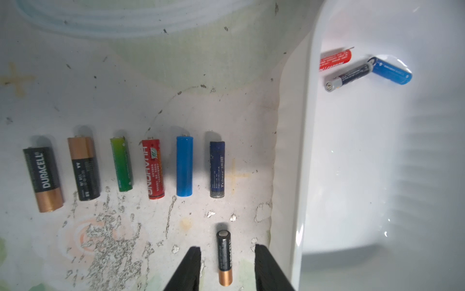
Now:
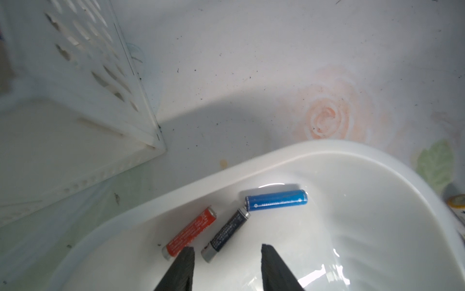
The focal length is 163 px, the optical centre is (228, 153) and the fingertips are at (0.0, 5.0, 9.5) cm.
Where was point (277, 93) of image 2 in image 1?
out of view
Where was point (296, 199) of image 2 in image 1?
[406, 73]
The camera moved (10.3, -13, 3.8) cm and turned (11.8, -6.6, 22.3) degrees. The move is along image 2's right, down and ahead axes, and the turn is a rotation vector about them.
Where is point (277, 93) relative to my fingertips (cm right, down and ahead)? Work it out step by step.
Match in image 1: out of view, so can't triangulate
Depth ≈ 12.6 cm
Right of the camera ≈ 3.8 cm
Down from the camera ≈ -4.3 cm
From the fingertips = (right, down, depth) - fingertips = (3.8, -4.3, 12.6) - (0.0, 5.0, 9.5) = (3.8, -9.3, 3.1) cm
Would the fingertips close on that exact spot? no
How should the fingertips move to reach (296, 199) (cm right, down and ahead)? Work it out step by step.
Match in image 1: (406, 73)
Lens distortion: small
With the camera's turn undone = (406, 73) rotated by (-11.8, 6.6, -22.3) degrees = (387, 41)
Disparity in y = 41 - 199 = -158 px
Pixels from centre = 41 - 153 = -112 px
Depth = (focal length · move down - pixels from centre · move ahead) / disparity = (163 · (-13) - (-112) · 3.8) / (-158) = (-2119 - (-425.6)) / (-158) = -1693.4 / (-158) = 10.7 cm
Right of the camera ≈ 4.5 cm
Down from the camera ≈ 2.8 cm
From the fingertips = (right, down, depth) - fingertips = (4.5, 2.8, 10.7) - (0.0, 5.0, 9.5) = (4.5, -2.2, 1.2) cm
Would the fingertips close on that exact spot? no
